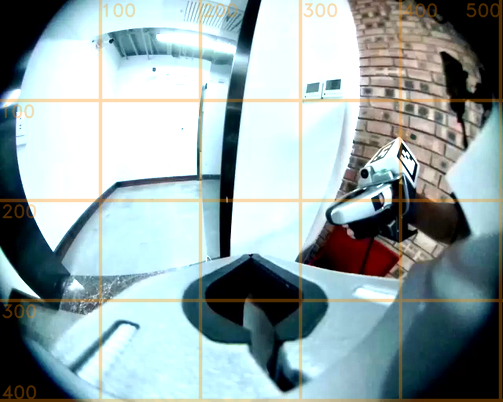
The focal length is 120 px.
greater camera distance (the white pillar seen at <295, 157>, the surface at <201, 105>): the surface at <201, 105>
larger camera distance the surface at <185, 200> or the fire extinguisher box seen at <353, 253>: the surface at <185, 200>
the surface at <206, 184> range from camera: 60.7 cm
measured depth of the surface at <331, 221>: 14.6 cm
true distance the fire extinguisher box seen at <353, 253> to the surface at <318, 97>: 75.4 cm
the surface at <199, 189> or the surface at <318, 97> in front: the surface at <318, 97>
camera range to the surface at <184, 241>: 118.0 cm
